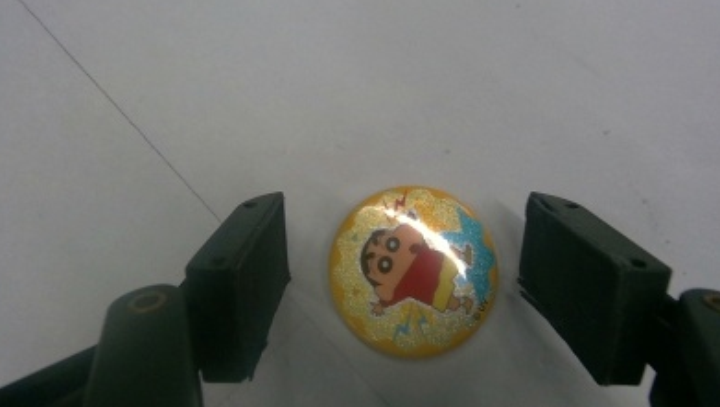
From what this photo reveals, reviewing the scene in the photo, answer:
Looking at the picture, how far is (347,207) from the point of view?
0.373ft

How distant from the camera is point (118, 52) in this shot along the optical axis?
0.426ft

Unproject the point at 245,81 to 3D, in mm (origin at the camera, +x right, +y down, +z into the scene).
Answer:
(-35, -38, 124)

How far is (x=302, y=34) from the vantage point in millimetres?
127

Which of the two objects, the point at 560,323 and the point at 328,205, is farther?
the point at 328,205

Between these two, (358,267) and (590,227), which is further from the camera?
(358,267)

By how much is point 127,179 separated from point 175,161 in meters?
0.015

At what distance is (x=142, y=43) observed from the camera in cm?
13.0

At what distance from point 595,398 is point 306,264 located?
8.2 centimetres

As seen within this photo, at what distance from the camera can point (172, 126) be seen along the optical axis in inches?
4.84

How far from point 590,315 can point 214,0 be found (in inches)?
5.44

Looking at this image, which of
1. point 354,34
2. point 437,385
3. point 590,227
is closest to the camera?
point 590,227

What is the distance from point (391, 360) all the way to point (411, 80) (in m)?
0.080

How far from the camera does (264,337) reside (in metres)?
0.077

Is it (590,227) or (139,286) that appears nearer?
(590,227)

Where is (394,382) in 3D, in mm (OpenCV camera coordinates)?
(9, 46, 103)

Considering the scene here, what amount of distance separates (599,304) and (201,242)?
0.322 ft

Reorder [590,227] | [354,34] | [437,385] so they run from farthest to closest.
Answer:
[354,34], [437,385], [590,227]

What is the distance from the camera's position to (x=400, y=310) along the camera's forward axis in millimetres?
100

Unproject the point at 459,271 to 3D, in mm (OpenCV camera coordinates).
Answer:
(25, 17, 100)

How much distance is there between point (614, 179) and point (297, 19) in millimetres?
107

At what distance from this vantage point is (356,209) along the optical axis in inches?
4.17

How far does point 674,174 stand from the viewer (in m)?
0.110
